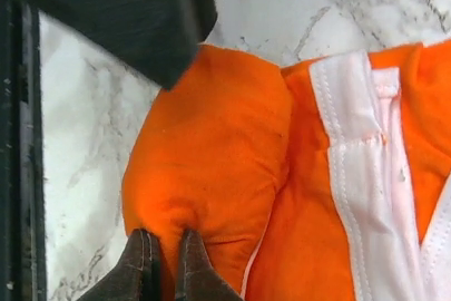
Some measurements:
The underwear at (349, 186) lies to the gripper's right.
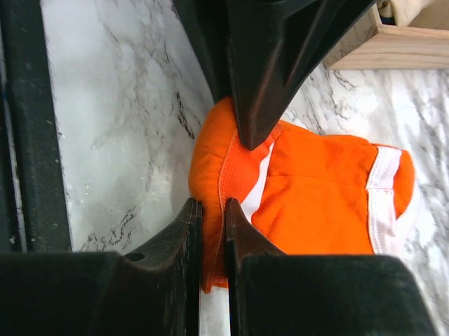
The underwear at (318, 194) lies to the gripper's right.
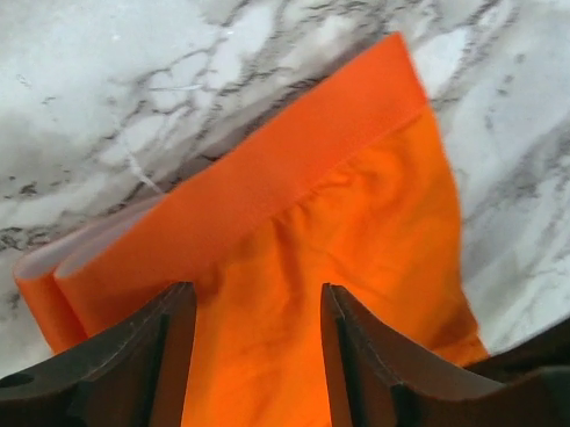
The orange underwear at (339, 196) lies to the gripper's right.
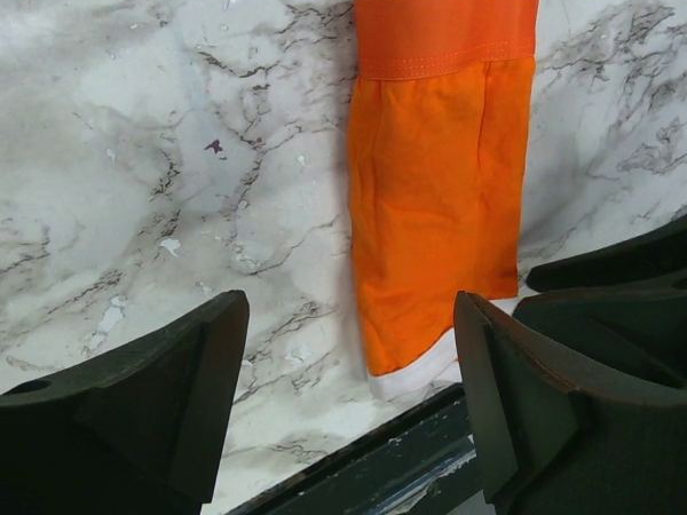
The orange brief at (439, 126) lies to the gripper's right.
